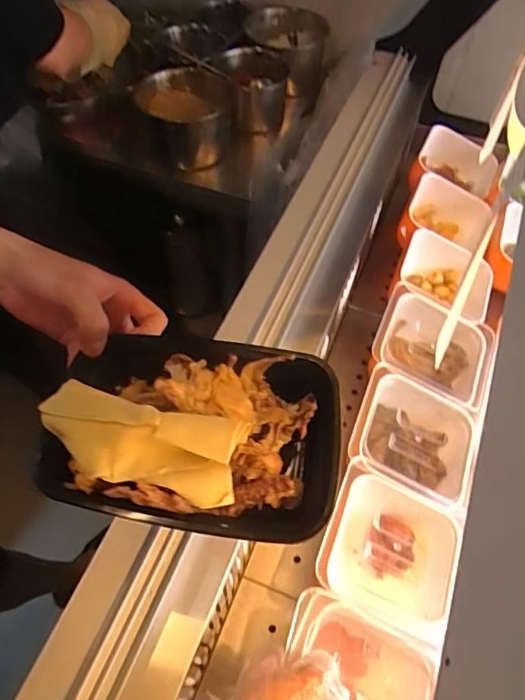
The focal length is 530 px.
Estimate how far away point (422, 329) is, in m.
0.769
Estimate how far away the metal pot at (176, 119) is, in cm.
106.3
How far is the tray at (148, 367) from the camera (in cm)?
38.2
